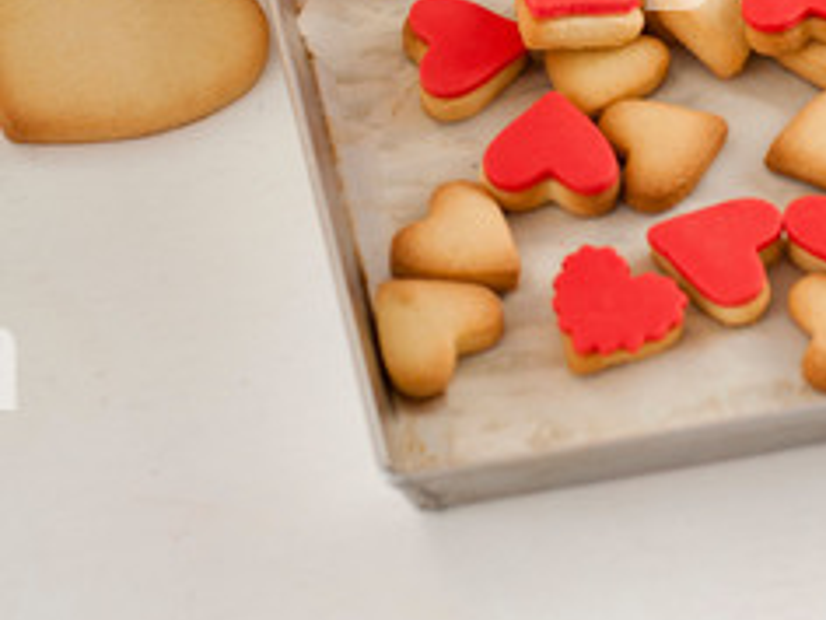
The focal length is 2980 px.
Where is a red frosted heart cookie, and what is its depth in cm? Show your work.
Location: (614, 310)
Edges: (554, 292), (680, 331)
Span in pixels = sqrt((680 - 554)^2 + (331 - 292)^2) = 132 px
Real span ≈ 3.9 cm
Distance from the camera = focal length * real span / span in pixels = 2980 * 3.9 / 132 = 88.0 cm
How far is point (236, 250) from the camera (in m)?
0.935
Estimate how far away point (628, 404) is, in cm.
87.7
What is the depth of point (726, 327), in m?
0.894
